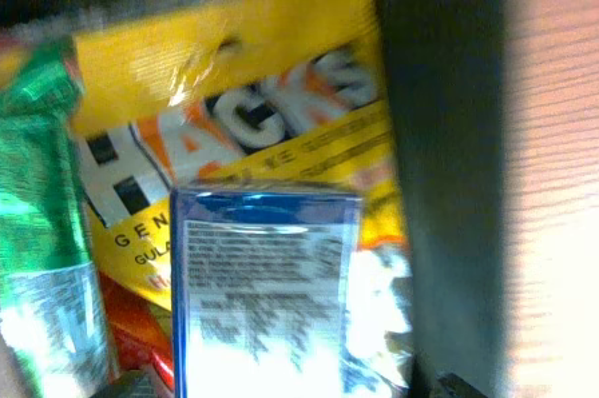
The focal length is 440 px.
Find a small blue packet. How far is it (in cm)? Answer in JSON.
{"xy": [262, 234], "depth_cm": 7.8}
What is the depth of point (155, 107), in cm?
10.3
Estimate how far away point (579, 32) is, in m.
0.162
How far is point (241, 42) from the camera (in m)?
0.108
